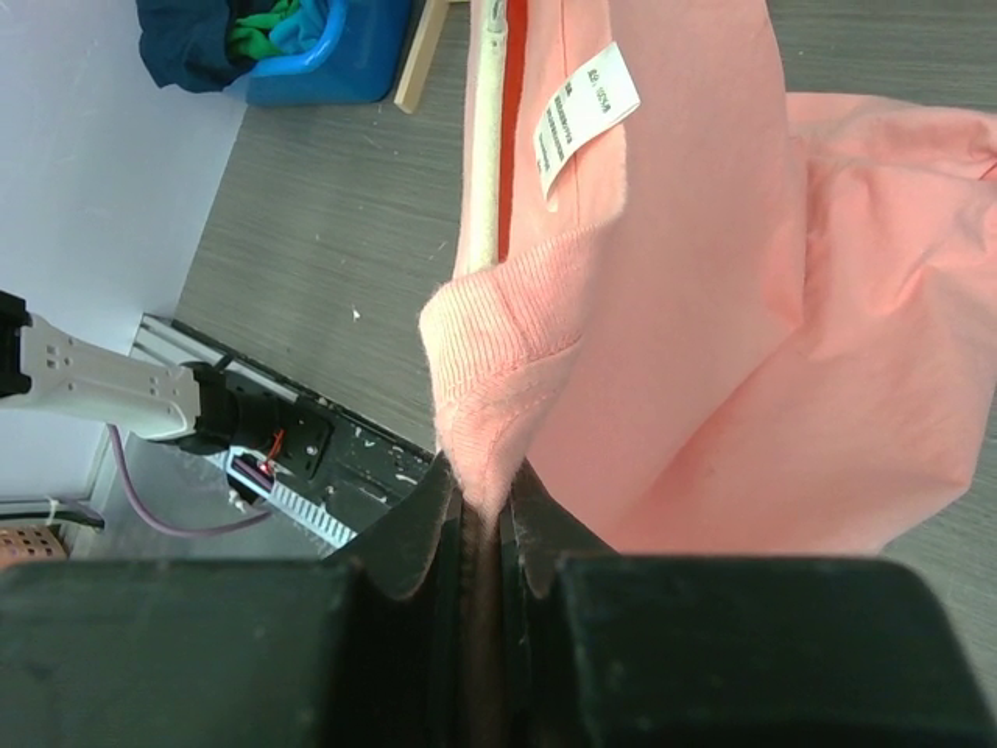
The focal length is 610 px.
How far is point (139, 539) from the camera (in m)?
0.82
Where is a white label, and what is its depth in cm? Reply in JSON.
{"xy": [597, 97], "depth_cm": 14.4}
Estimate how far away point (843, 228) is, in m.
0.42
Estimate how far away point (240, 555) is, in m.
0.72
